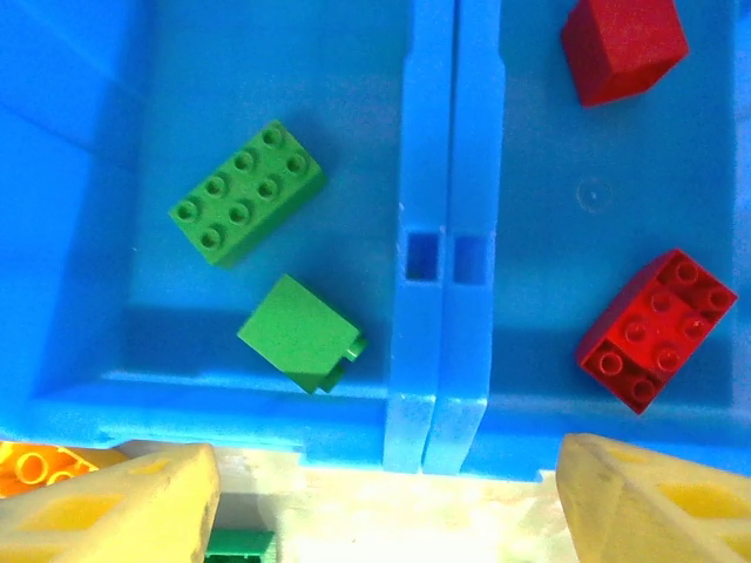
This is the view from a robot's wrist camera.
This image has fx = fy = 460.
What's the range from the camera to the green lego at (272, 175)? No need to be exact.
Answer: 8 in.
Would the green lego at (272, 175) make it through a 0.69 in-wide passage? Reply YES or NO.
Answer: NO.
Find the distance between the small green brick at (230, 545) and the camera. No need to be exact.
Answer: 8 in.
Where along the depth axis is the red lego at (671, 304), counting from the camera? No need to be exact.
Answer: 7 in.
